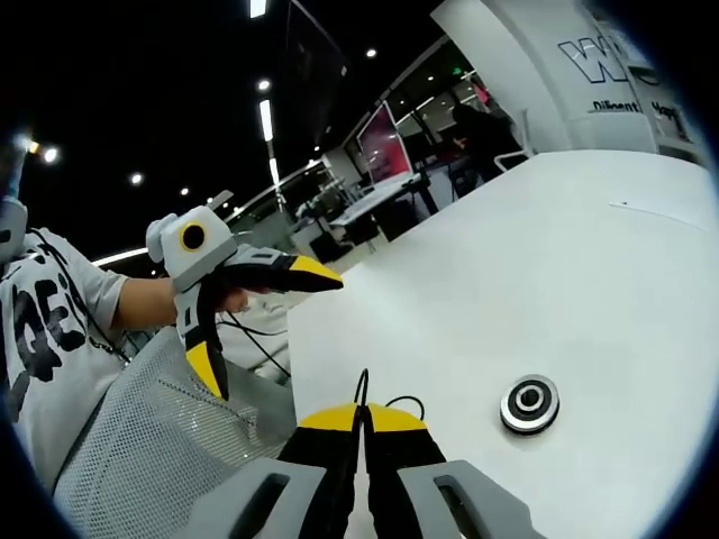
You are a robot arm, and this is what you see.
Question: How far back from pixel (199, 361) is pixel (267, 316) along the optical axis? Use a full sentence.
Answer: The depth of pixel (267, 316) minus the depth of pixel (199, 361) comes out to 75.0cm.

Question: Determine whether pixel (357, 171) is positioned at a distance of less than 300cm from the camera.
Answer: No

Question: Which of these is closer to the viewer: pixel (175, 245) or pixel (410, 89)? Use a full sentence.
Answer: Weighing pixel (175, 245) against pixel (410, 89) for camera distance, the nearer is pixel (175, 245).

